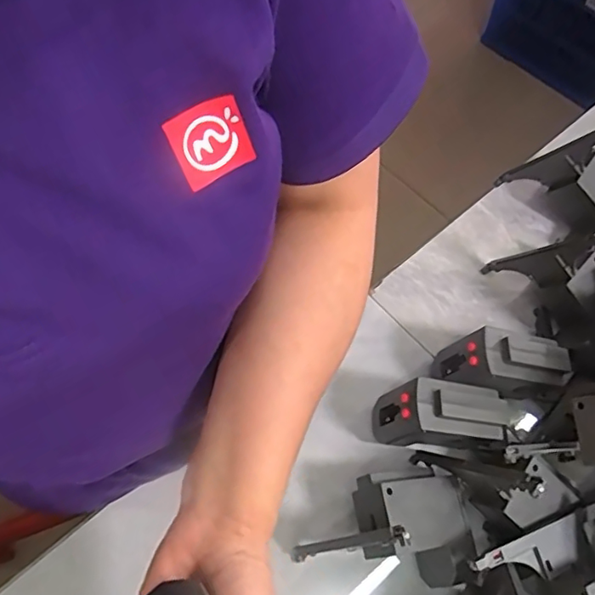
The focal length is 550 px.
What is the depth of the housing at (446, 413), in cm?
44.0
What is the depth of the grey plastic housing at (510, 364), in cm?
45.8
